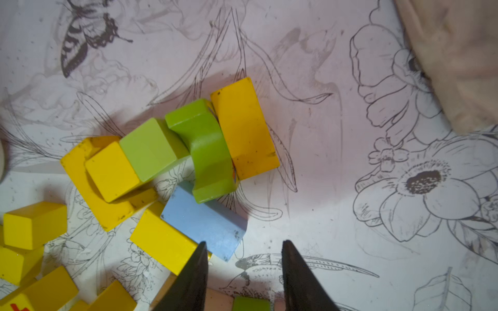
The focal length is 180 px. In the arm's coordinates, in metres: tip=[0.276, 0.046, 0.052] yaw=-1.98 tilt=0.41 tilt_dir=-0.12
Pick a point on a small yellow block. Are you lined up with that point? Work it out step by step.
Small yellow block: pixel (39, 216)
Spot straight below the gripper: (252, 216)
Offset right in the picture ≈ -0.164 m
Offset up in the picture ≈ 0.000 m
Picture right, in the arm's axes = (cos(yaw), sin(yaw)) = (cos(-1.98), sin(-1.98)) = (-0.398, -0.917)
Picture up, in the arm's axes = (-sin(yaw), cos(yaw)) = (0.917, -0.398)
Move = offset right · picture right + offset up · picture up = -0.164 · (-0.398, -0.917) + 0.000 · (0.917, -0.398) = (0.065, 0.150) m
Target = tip + move = (0.276, 0.046) + (0.065, 0.150) = (0.341, 0.196) m
Distance to move = √(0.065² + 0.150²) = 0.163 m
Lined up (within 0.02 m)? 0.163 ≥ 0.02, so no
